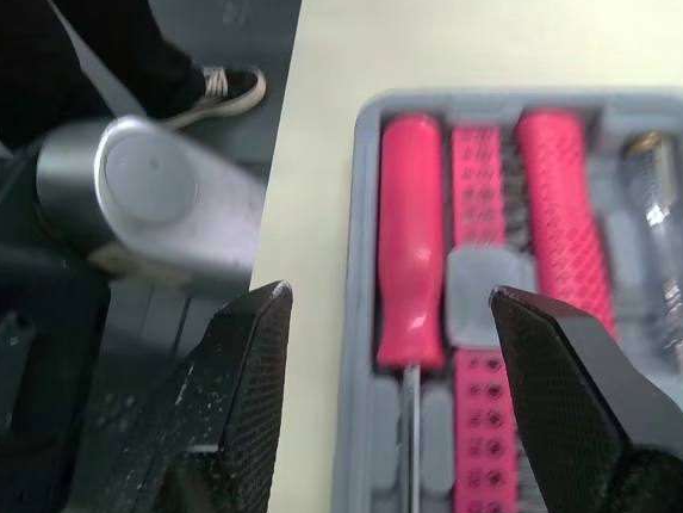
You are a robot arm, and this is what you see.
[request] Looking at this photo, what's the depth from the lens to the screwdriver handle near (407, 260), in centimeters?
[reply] 14.9
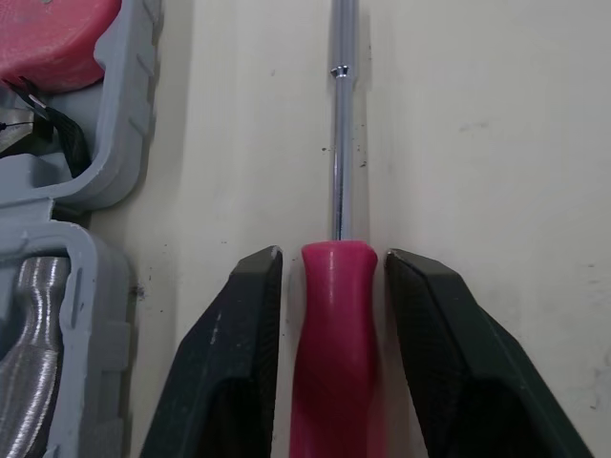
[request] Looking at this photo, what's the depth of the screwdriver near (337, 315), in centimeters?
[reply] 8.9
